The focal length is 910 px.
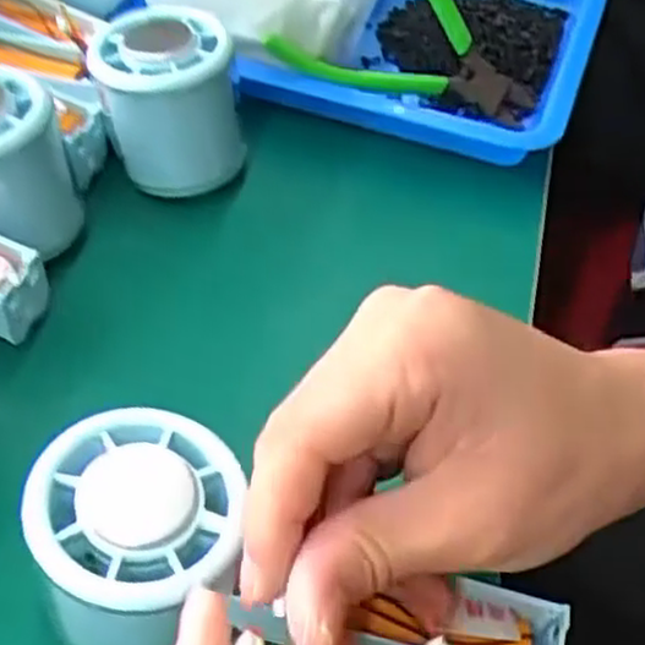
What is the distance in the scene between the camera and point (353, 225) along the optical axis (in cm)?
43.3

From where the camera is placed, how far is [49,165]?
1.162 ft

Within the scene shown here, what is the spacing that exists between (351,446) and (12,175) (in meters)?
0.199

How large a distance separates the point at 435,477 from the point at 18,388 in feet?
0.653

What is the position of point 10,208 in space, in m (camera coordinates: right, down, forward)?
(-0.118, -0.043, 0.348)

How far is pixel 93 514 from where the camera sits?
233 mm

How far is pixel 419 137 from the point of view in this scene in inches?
16.84

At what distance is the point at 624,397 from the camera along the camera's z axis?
0.786 feet

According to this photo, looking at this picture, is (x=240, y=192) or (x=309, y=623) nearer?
(x=309, y=623)

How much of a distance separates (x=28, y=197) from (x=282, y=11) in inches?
5.79

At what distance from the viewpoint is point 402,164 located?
0.435 m

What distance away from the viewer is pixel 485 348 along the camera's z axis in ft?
0.702

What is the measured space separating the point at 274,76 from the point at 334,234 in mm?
76

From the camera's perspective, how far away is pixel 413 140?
0.431m

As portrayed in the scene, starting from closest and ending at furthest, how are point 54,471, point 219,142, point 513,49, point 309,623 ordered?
point 309,623 < point 54,471 < point 219,142 < point 513,49

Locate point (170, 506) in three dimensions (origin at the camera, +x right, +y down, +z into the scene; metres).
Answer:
(-0.040, 0.048, 0.237)

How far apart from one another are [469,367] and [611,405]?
0.156 feet

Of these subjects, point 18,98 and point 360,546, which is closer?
point 360,546

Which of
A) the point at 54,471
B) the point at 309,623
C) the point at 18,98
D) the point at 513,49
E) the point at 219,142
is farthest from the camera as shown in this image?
the point at 513,49

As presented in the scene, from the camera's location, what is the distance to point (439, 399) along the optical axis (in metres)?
0.212

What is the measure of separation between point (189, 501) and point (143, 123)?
19.1 cm

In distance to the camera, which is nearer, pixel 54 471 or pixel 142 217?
pixel 54 471

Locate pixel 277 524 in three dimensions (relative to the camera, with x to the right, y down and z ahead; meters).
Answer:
(-0.011, 0.047, 0.212)
